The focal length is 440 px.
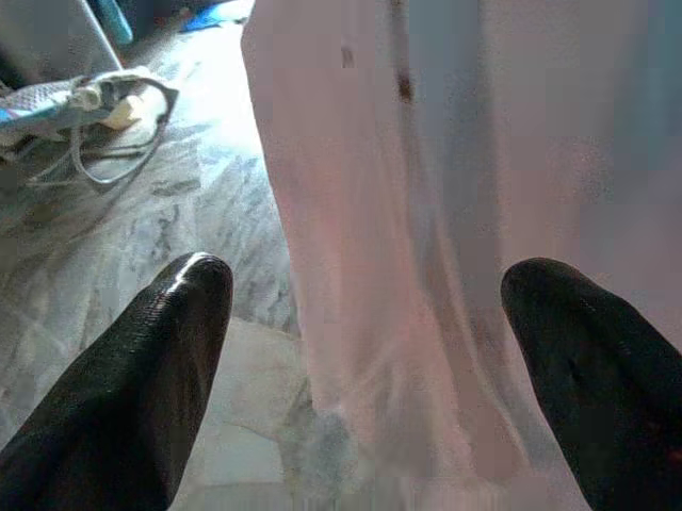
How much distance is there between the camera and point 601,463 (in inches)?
2.57

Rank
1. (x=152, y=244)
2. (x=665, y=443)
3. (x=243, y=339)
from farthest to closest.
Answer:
(x=152, y=244) > (x=243, y=339) > (x=665, y=443)

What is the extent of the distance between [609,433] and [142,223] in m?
1.333

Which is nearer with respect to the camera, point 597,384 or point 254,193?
point 597,384

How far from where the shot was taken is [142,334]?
0.063 m

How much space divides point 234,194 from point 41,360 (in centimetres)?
61.7

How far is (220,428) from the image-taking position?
2.637 feet

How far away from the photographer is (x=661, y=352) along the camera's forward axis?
0.197 feet

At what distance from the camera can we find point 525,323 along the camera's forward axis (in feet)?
0.289

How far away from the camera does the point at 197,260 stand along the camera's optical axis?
0.090m

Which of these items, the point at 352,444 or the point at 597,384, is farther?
the point at 352,444

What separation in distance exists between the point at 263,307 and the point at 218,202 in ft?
1.365

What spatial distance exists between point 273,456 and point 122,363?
0.777 metres

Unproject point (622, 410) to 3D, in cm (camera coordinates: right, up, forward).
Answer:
(4.0, -2.2, 6.0)

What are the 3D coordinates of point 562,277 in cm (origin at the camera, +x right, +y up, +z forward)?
(4.1, -0.4, 8.1)

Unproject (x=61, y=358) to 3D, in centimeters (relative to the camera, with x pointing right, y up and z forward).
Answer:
(-64.0, -23.9, 98.1)

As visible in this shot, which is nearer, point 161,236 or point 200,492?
point 200,492

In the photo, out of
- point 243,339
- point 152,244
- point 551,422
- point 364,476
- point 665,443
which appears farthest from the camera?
point 152,244

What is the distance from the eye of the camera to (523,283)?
89 millimetres

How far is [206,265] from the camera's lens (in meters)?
0.089

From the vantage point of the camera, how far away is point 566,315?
73mm

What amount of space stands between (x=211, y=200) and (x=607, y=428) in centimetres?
125.3

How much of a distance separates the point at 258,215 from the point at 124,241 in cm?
40.0
